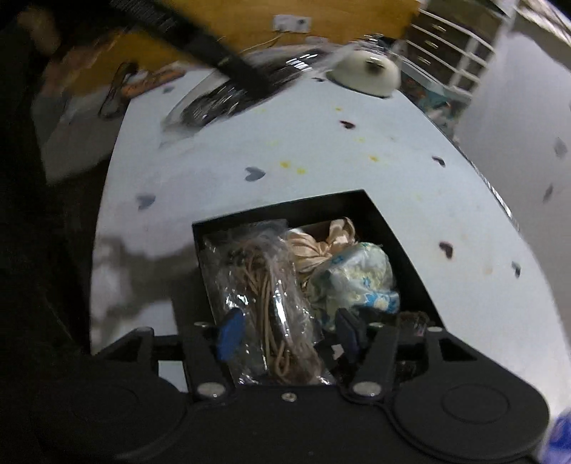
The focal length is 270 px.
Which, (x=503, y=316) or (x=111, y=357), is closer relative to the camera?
(x=111, y=357)

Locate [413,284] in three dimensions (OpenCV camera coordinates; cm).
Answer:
(11.2, 3.4, 22.4)

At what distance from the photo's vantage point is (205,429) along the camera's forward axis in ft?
0.14

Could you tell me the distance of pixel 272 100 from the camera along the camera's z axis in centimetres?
47.4

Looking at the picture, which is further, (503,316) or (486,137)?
(486,137)

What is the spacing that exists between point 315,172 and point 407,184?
155mm

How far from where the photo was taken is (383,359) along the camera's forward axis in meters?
0.07

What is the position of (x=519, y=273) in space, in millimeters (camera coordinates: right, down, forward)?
(397, 45, 335)

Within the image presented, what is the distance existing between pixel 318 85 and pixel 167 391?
2.169 ft

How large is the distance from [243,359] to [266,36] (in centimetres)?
130.2

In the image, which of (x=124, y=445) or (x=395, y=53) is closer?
(x=124, y=445)

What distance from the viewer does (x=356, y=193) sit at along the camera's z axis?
0.26 metres

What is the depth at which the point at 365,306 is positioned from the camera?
21.8 cm

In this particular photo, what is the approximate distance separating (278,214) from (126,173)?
257 mm

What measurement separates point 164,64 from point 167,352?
1.25m

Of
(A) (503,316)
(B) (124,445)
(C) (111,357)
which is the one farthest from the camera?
(A) (503,316)

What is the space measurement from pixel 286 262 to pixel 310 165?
205 millimetres

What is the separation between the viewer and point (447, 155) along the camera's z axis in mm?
477

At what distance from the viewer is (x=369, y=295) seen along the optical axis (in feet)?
0.73

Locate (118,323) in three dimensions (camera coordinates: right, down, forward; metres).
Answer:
(-0.177, 0.078, 0.223)

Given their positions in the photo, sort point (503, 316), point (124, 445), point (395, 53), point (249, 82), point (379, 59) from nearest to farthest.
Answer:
point (124, 445) < point (249, 82) < point (503, 316) < point (379, 59) < point (395, 53)

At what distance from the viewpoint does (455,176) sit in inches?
17.29

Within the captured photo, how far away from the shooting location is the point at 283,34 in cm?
94.5
